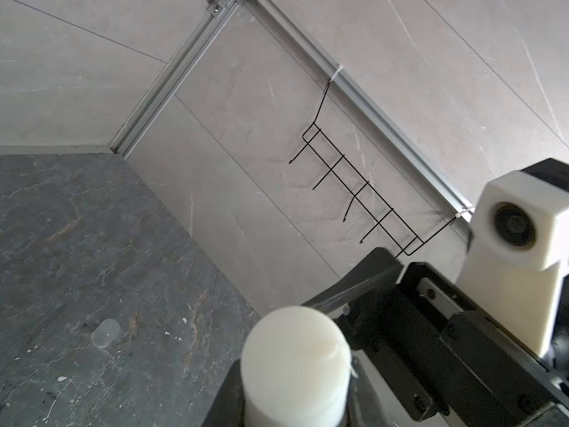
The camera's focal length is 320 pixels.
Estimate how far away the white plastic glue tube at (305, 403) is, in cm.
6.4
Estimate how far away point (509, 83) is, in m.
0.628
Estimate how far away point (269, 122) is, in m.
0.744
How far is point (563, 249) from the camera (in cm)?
12.7
